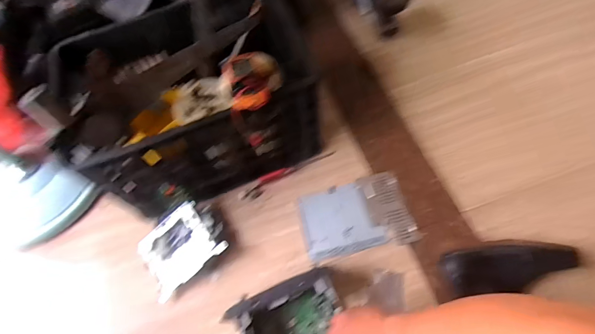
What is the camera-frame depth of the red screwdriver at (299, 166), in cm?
82.2
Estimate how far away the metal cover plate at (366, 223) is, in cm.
76.5
